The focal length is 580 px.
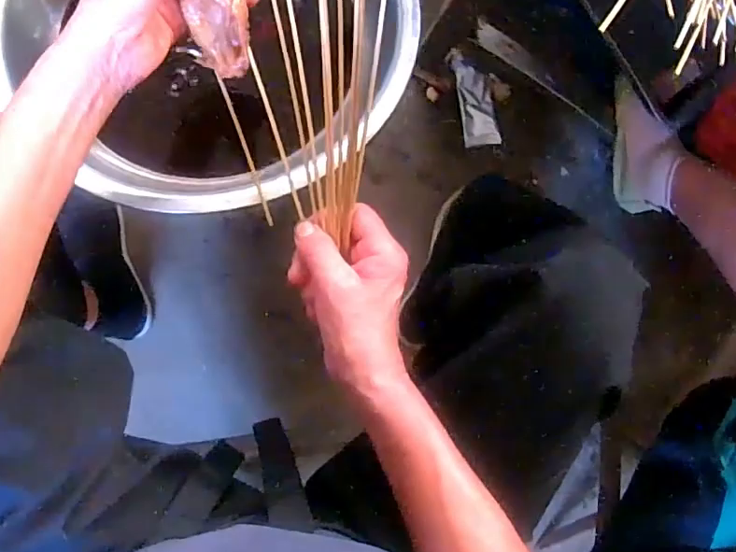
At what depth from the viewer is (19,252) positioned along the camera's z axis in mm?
266

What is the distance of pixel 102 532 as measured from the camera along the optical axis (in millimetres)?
330

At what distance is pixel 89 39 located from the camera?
0.896 ft

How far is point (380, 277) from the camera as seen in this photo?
367 millimetres

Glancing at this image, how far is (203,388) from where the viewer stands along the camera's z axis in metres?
0.76

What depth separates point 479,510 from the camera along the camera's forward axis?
1.169 feet

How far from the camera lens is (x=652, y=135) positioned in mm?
633

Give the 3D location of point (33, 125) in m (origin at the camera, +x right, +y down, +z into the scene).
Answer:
(-0.173, -0.084, 0.261)

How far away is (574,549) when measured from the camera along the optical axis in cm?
87.6

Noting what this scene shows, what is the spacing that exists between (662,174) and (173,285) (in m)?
0.68

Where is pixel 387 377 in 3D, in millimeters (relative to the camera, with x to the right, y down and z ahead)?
(13, 64, 363)

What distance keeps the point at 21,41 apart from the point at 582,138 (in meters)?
0.79

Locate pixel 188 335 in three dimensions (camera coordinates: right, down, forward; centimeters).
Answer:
(-24.7, 8.2, 76.1)

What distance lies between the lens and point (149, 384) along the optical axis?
751 millimetres
